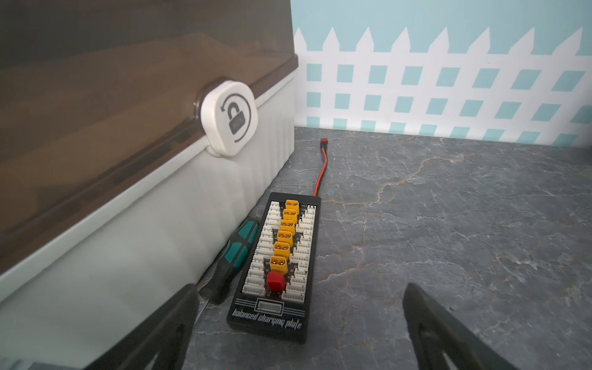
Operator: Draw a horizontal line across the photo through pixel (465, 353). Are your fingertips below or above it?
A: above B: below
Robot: A: above
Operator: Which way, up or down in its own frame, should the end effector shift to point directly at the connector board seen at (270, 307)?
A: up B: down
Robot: B: down
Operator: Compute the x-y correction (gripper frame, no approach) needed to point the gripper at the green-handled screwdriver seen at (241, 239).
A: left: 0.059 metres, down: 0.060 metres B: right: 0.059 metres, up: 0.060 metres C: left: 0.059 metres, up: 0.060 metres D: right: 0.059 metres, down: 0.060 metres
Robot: A: left: 0.059 metres, down: 0.060 metres
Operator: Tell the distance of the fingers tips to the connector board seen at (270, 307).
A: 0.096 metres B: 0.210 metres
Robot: A: 0.096 metres
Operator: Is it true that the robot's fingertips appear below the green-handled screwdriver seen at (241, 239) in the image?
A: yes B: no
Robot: A: yes
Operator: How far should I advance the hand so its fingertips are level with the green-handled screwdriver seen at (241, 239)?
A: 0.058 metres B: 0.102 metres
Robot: B: 0.102 metres
